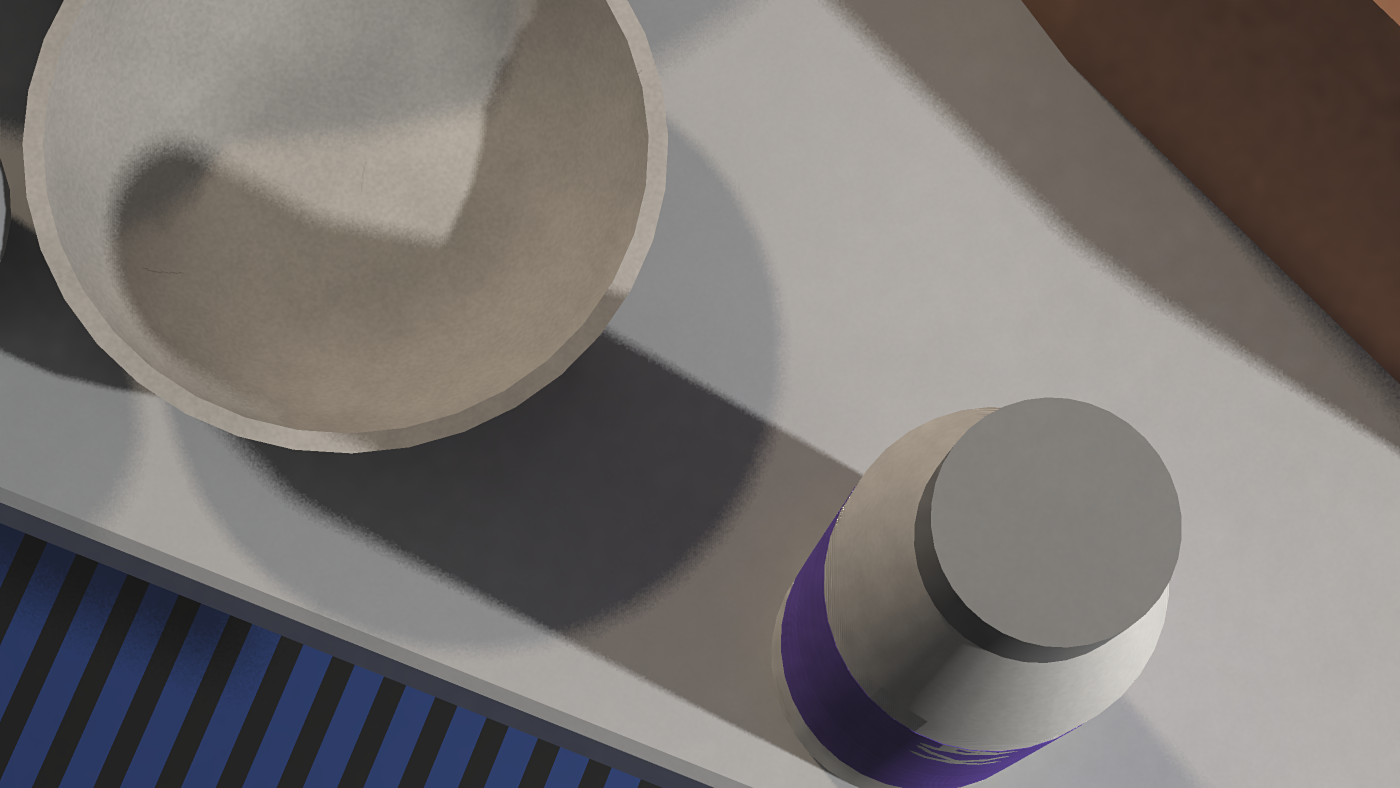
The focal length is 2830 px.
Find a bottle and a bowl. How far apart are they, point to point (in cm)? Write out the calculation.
Bottle: pixel (978, 595), depth ≈ 33.1 cm
Bowl: pixel (345, 202), depth ≈ 45.0 cm
Offset across the image ≈ 10.4 cm
Depth offset = 45.0 − 33.1 = 11.9 cm
Straight-line distance = √(offset across the image² + depth offset²) = √(10.4² + 11.9²) = 15.8 cm
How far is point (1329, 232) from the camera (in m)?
0.441
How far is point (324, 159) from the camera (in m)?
0.452
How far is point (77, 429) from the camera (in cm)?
44.3
